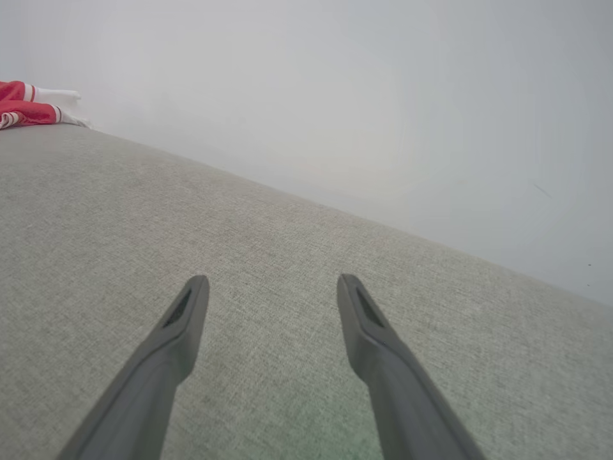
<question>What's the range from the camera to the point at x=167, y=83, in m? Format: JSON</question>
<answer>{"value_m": 0.465}</answer>
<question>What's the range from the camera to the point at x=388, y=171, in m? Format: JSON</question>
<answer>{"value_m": 0.406}</answer>
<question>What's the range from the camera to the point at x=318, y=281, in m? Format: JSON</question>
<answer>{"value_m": 0.202}</answer>
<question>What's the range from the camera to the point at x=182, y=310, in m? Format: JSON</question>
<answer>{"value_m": 0.088}</answer>
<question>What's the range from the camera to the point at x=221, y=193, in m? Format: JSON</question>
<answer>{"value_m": 0.281}</answer>
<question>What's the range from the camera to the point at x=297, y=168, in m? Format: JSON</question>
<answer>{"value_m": 0.450}</answer>
